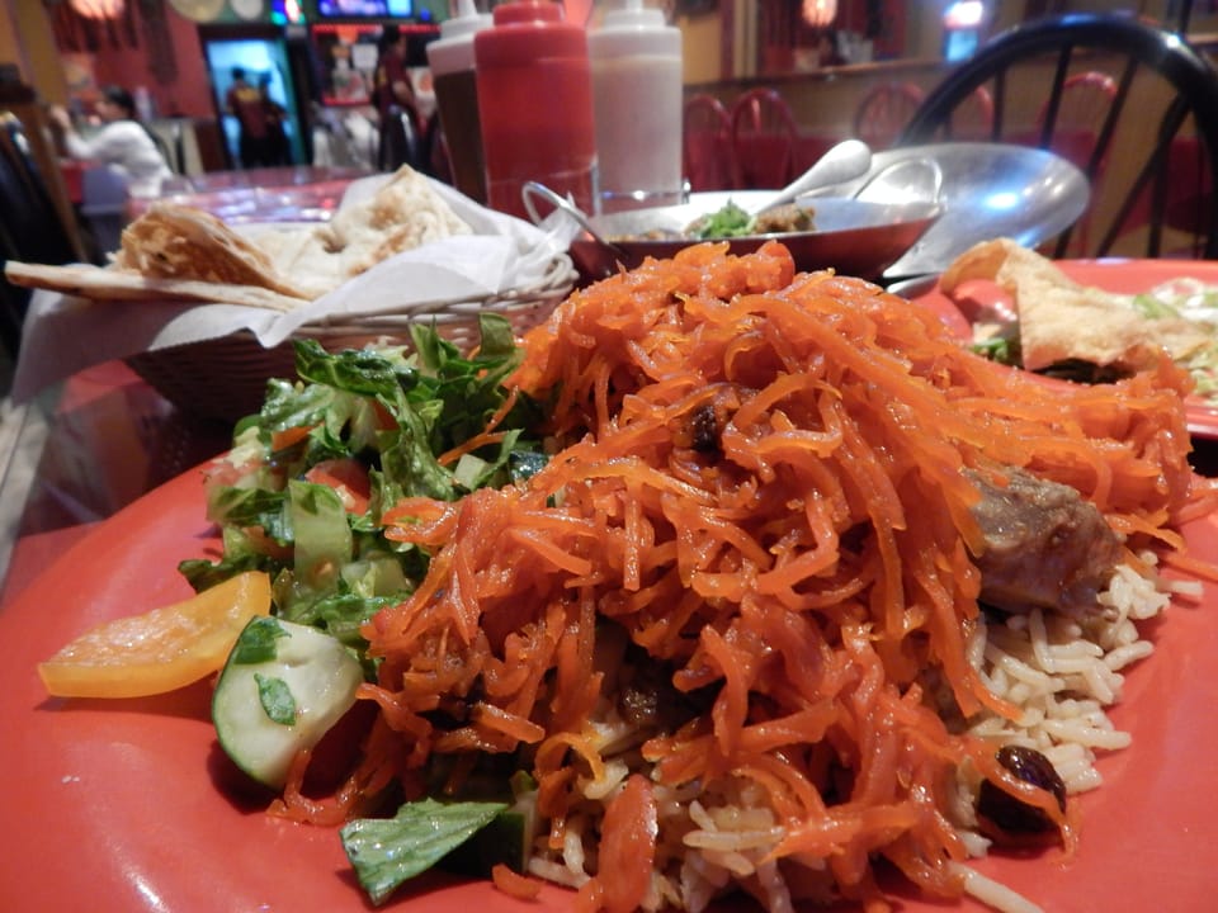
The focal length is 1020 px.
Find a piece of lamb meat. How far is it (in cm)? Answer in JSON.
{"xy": [1041, 544], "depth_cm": 27.1}
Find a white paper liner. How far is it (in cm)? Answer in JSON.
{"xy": [368, 293], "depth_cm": 41.2}
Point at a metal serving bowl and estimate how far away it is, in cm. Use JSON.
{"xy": [815, 249], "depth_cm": 44.7}
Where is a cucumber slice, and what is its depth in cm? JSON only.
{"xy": [281, 695], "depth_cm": 25.5}
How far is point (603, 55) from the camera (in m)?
0.640
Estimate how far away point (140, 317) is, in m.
0.420
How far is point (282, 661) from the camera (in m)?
0.260
